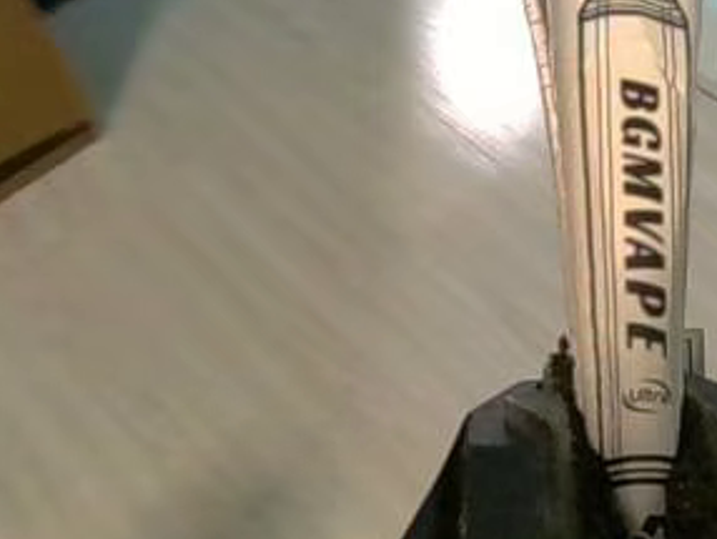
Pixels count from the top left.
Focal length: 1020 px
1. Tell me how far into the scene the spot at pixel [146, 537] sits, measured from the camera. In mm, please. A rough figure will do. Write numbers in words.
Eight hundred thirty-seven millimetres.
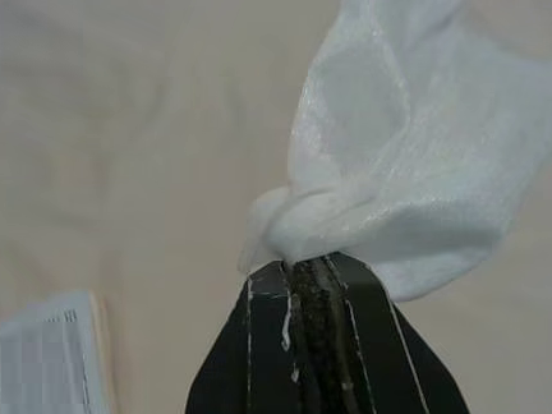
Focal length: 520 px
2. Tell me how far into the scene the crumpled white tissue near [437, 130] sits, measured from the camera. In mm, please. A rough figure will do. Write numbers in words.
One hundred eighteen millimetres.
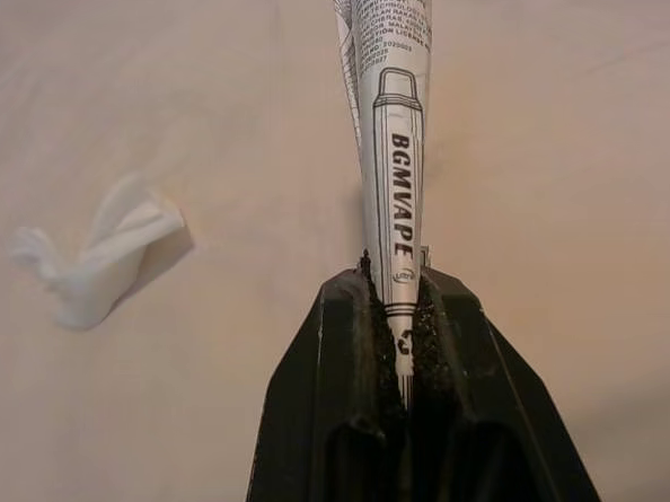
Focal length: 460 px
3. Tell me how far into the scene the thin white printed packet near [386, 98] sits, measured from the camera. In mm, please. A rough figure will do. Write numbers in words.
Ninety-four millimetres.
